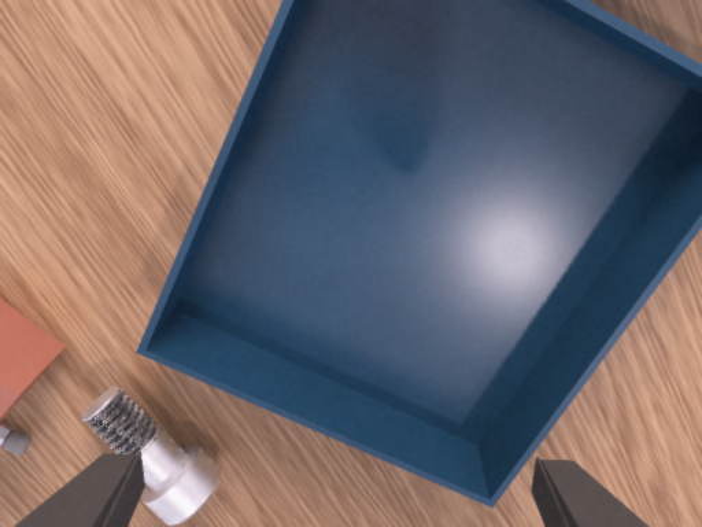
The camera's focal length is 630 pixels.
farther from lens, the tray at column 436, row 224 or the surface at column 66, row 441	surface at column 66, row 441
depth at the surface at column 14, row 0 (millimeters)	218
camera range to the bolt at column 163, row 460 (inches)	10.2
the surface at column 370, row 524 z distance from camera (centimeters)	29.6
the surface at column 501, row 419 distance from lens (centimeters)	26.4
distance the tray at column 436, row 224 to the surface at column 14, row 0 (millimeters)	168
